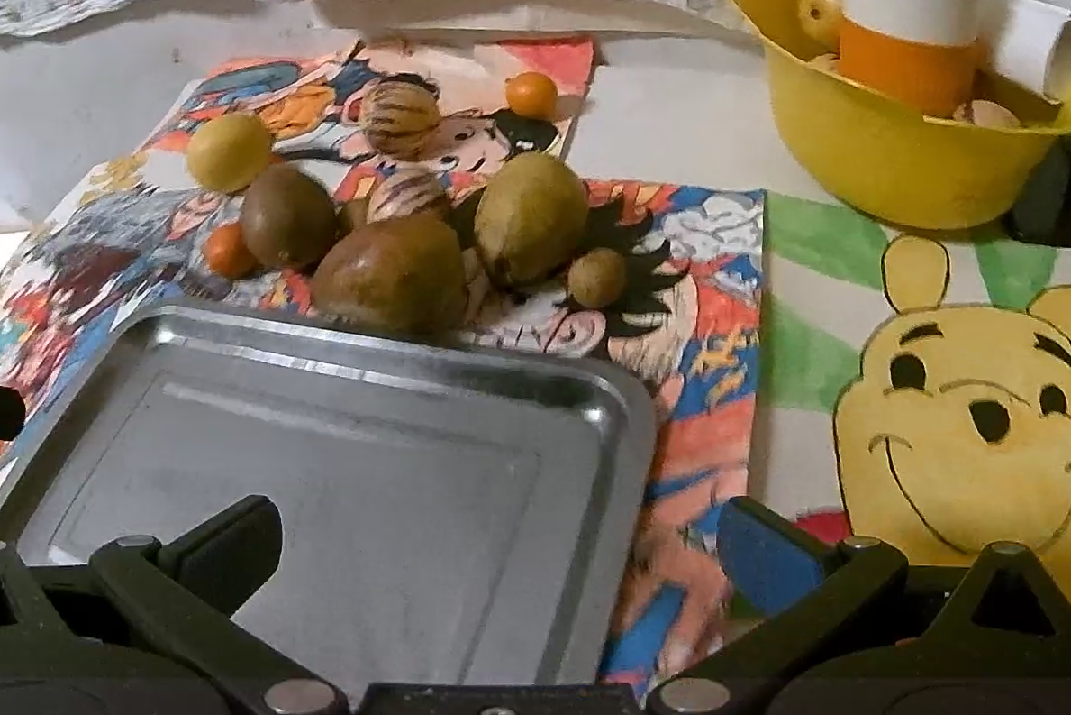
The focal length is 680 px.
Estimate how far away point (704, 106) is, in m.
0.42
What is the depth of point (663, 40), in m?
0.45
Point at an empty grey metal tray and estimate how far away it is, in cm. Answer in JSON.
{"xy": [330, 432], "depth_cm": 30.0}
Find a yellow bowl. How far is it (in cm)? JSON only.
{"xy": [915, 152], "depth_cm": 26.1}
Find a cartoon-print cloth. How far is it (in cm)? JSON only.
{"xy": [708, 297], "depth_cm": 31.1}
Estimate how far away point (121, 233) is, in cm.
42.4
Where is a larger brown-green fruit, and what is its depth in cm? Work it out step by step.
Position in the image: (530, 217)
Edge pixels: (483, 266), (575, 174)
Size in pixels = sqrt((575 - 483)^2 + (266 - 174)^2) = 130 px
Real size: about 6.4 cm
Depth = focal length * real size / size in pixels = 680 * 6.4 / 130 = 33.5 cm
